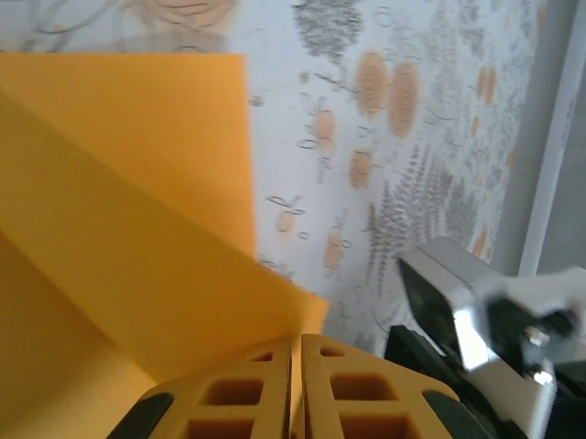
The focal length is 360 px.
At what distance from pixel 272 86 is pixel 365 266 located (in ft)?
0.40

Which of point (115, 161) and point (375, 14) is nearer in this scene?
point (115, 161)

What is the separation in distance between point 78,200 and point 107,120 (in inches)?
0.86

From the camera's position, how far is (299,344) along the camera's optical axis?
85 mm

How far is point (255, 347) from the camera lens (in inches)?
3.27

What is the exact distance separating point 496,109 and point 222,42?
0.40 metres

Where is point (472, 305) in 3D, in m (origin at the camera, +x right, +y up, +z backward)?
(0.065, -0.030, -0.127)

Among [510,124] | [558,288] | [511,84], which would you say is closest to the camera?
[558,288]

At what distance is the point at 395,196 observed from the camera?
215 mm

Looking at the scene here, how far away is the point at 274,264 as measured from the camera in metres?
0.14

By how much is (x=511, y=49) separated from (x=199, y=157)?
0.44 m

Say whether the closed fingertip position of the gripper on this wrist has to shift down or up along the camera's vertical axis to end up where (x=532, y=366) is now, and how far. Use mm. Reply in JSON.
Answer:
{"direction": "down", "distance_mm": 18}

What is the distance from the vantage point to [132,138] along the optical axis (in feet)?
0.27

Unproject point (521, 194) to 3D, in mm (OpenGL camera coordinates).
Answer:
(414, 45, -637)

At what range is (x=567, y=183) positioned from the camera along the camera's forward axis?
0.62 meters

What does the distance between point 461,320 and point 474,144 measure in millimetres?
271

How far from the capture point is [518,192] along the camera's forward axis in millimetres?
635

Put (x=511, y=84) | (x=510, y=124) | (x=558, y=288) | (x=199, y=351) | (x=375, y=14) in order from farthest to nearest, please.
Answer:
(x=510, y=124) > (x=511, y=84) > (x=375, y=14) > (x=558, y=288) > (x=199, y=351)

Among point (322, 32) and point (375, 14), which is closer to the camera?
point (322, 32)

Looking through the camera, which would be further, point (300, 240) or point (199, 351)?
point (300, 240)

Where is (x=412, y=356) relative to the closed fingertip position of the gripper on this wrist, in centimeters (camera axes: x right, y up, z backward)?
(6.0, -3.4, -8.7)

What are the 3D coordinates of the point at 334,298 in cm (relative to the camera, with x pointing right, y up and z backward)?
(2.3, -4.0, -18.1)

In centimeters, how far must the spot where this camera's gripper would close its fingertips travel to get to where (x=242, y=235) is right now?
4.3

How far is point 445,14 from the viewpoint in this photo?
22.3 centimetres

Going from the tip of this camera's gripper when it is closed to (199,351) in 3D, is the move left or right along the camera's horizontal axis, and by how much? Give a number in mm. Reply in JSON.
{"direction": "left", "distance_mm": 21}

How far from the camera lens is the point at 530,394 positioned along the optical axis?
0.13 meters

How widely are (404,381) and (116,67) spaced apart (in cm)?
8.6
